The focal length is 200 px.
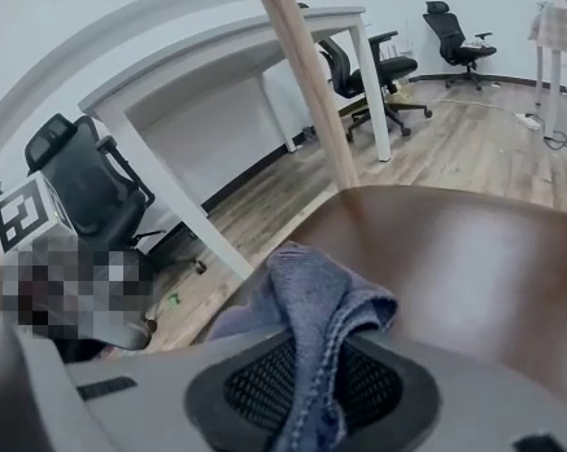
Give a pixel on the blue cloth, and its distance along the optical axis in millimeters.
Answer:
(309,317), 82 millimeters

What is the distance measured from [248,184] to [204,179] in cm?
32.9

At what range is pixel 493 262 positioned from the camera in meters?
0.082

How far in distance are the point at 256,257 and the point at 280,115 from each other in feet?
3.935

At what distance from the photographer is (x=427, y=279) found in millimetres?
102

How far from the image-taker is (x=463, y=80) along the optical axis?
1517 millimetres

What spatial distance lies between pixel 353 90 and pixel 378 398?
5.031 ft

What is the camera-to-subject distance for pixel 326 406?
0.076m

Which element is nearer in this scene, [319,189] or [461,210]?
[461,210]

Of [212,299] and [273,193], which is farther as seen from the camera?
[273,193]

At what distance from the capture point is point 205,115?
125.4 cm

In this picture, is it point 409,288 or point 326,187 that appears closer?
point 409,288

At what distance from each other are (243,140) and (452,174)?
1386 mm

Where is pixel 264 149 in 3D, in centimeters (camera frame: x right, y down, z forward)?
(-17.0, -62.3, 156.7)

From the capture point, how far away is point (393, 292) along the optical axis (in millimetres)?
109

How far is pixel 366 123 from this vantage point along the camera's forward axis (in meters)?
1.468

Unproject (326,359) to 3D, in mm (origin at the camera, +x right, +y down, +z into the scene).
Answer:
(17, 60, 76)

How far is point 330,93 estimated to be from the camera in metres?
0.161
